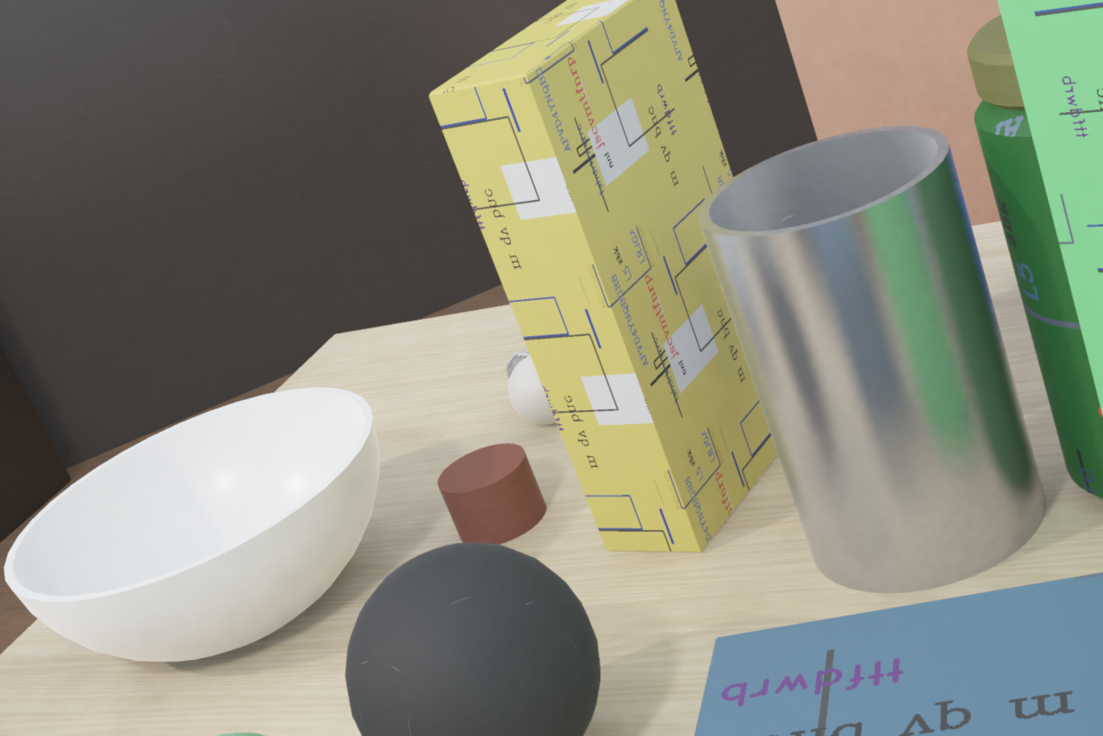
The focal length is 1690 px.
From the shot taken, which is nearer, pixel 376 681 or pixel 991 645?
pixel 991 645

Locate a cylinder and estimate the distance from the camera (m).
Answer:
(492, 494), 0.572 m

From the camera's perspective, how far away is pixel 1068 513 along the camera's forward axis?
475mm

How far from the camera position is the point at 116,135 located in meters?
3.561

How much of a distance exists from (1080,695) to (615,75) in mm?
255

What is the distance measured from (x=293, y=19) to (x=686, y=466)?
319.8 cm

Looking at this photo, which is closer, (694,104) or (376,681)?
(376,681)

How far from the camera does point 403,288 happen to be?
3.803m

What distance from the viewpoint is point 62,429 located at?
3.724 meters

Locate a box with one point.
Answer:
(615, 260)

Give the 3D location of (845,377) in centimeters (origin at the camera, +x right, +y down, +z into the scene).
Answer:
(7.7, 0.2, 44.2)

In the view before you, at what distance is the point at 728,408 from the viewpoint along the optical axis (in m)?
0.543

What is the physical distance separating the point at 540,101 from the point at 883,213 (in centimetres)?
10.5

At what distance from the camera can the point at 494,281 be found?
3.846 m

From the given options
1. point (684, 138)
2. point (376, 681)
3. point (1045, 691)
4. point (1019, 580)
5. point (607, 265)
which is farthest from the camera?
point (684, 138)

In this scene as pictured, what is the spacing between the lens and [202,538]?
2.101 feet

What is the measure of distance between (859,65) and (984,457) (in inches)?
60.60

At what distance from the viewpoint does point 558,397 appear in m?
0.524

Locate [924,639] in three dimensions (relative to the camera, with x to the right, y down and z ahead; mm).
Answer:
(74, 54, 338)
